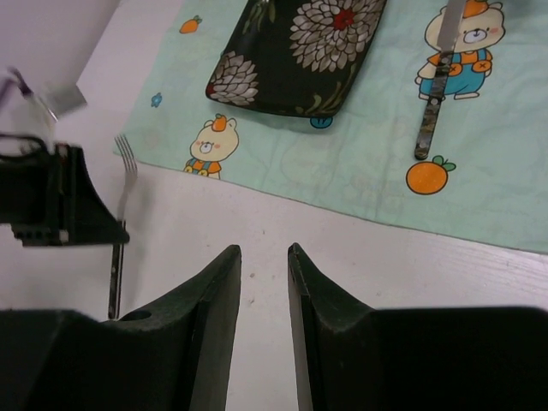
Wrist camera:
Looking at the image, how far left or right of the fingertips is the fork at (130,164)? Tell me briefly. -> 208 mm left, roughly.
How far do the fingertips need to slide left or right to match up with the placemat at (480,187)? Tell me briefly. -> Approximately 179 mm right.
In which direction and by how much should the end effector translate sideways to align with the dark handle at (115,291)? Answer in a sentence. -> That's 199 mm left.
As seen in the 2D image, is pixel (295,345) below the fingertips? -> Yes.
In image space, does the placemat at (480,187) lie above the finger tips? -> Yes.
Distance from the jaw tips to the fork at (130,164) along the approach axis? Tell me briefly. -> Still 289 mm.
